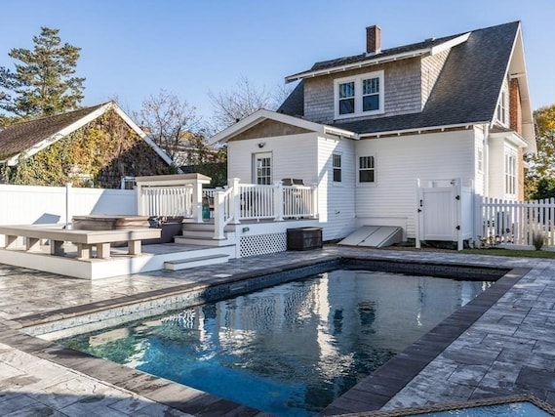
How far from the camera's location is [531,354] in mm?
3943

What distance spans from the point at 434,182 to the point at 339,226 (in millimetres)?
3232

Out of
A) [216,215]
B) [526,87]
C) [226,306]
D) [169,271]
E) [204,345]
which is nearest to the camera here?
[204,345]

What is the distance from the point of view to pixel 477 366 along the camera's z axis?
12.0 ft

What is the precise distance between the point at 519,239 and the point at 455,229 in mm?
1801

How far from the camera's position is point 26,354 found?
4.04 meters

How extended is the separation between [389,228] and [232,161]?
578cm

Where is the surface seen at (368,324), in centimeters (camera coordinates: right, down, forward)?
(119, 152, 591)

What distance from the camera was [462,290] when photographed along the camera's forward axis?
811 cm

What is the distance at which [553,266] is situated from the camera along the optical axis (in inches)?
363

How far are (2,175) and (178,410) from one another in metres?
14.7

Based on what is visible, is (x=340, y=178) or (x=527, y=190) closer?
(x=340, y=178)

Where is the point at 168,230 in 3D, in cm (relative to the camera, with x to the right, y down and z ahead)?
(-270, 56, 1119)

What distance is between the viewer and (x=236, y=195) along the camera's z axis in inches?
435

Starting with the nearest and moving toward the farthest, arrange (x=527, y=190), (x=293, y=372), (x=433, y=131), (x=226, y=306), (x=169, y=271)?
1. (x=293, y=372)
2. (x=226, y=306)
3. (x=169, y=271)
4. (x=433, y=131)
5. (x=527, y=190)

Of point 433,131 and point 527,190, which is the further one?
point 527,190

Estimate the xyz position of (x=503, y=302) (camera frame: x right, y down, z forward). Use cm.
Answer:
(302, 125, 602)

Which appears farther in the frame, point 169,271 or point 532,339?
point 169,271

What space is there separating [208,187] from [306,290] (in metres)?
12.6

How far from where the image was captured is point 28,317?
16.9 ft

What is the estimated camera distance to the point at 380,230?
47.4 feet

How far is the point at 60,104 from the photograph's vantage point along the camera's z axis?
3327 cm

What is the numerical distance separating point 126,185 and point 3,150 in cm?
435
